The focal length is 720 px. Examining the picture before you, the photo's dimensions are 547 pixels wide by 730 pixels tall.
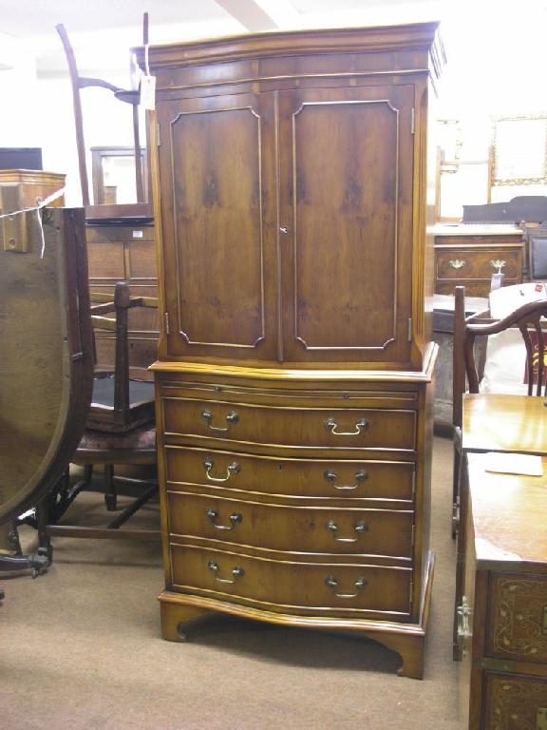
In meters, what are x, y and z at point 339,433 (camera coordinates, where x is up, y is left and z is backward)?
(-0.20, -0.19, -2.04)

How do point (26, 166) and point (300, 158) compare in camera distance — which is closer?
point (300, 158)

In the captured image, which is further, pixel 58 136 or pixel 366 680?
pixel 58 136

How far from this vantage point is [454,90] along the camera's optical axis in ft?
28.4

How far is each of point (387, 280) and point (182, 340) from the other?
2.10ft

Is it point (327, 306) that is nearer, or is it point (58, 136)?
point (327, 306)

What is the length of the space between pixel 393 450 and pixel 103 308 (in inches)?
58.6

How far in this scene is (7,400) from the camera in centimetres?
218

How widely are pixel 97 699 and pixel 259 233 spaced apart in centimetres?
140

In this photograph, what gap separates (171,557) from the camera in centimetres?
230

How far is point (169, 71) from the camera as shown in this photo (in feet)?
6.53

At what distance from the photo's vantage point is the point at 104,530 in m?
2.79

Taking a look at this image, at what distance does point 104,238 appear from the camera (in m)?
3.61

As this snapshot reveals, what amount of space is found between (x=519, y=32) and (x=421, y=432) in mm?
7026

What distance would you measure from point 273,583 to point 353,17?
647 cm

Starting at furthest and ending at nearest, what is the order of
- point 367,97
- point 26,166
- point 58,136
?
point 58,136
point 26,166
point 367,97

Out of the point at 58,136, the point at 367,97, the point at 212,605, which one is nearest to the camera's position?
the point at 367,97

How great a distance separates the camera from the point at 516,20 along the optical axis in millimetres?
7027

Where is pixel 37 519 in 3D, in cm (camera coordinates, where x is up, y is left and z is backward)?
(-61, 93, -284)

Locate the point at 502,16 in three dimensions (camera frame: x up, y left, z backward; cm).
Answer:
(334, -220, -687)

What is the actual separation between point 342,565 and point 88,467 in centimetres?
184

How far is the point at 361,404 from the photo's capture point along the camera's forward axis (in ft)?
6.59

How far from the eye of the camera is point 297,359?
2.03m
